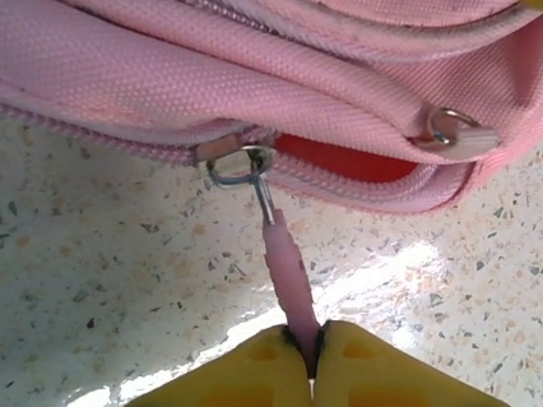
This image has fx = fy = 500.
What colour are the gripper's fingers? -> The gripper's fingers are yellow.
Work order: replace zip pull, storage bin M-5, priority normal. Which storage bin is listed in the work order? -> Bin M-5
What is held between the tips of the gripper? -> The end of a zip pull
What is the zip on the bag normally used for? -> It is used to open and close the bag.
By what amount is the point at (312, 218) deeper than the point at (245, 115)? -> About 5.6 cm.
